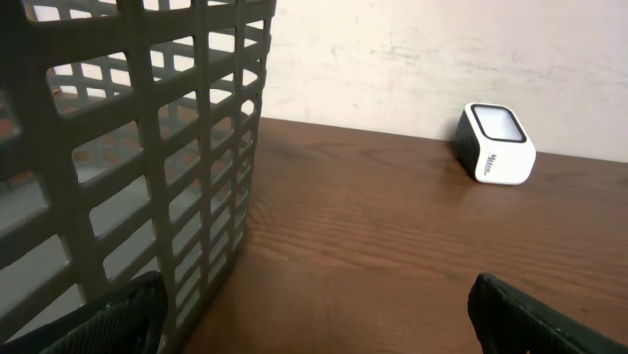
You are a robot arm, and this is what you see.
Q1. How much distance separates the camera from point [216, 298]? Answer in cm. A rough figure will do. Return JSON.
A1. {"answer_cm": 27}

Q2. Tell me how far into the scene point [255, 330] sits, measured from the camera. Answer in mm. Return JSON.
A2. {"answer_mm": 254}

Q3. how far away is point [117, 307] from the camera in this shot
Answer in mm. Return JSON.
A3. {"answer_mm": 76}

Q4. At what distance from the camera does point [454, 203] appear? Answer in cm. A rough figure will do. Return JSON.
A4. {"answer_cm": 44}

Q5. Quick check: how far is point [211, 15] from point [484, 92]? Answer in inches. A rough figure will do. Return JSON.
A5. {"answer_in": 22}

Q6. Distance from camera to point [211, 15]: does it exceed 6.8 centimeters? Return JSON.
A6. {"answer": true}

